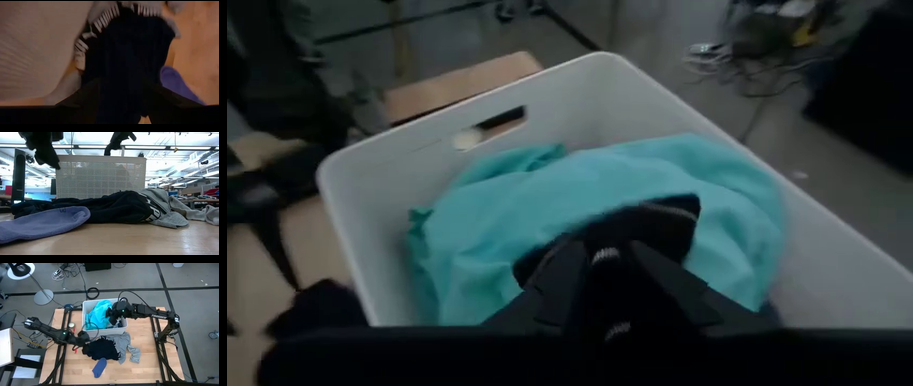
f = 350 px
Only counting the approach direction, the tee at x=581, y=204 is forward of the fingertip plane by 0.140 m.
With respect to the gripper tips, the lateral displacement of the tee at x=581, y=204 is 0.003 m left.
